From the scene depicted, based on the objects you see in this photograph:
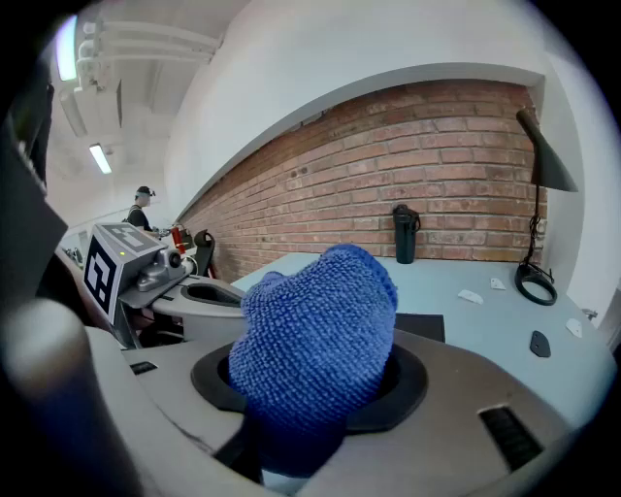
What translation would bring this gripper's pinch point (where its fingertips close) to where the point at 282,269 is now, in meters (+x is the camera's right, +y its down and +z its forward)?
(-0.119, 0.053, 0.552)

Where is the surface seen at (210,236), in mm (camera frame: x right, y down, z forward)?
(-1046, -102, 1354)

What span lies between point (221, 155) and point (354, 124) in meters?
0.905

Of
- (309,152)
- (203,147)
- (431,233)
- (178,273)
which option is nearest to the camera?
(178,273)

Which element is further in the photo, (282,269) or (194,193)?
(194,193)

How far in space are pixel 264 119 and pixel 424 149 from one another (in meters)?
0.713

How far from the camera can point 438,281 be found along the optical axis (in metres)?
0.350

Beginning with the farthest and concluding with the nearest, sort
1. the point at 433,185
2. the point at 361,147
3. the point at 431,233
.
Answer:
the point at 361,147 > the point at 431,233 > the point at 433,185

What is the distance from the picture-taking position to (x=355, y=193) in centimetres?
58.4

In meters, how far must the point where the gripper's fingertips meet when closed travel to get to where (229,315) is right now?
0.063

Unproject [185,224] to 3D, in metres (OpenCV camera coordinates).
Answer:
(-2.722, -0.468, 2.621)

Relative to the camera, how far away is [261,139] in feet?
2.197

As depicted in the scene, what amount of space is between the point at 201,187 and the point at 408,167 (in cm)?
166.5

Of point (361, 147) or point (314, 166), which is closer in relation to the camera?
point (361, 147)

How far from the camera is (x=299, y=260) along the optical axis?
0.731 meters

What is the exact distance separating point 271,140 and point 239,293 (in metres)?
0.913

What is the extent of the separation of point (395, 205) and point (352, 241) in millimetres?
240

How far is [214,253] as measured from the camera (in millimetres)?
1795

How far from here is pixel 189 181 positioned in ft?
4.570

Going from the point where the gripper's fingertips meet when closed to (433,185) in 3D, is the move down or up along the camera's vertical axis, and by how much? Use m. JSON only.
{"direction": "up", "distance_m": 0.267}

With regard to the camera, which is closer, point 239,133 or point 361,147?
point 361,147

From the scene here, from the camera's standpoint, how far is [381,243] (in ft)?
1.905

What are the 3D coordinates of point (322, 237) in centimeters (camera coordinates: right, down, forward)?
(6.2, -4.5, 74.3)

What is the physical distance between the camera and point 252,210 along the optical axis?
1018 mm

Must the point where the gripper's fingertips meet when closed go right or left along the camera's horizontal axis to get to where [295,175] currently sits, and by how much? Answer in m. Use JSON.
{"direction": "left", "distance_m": 0.072}

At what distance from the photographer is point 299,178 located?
0.718 meters

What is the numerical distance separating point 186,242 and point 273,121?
247.5cm
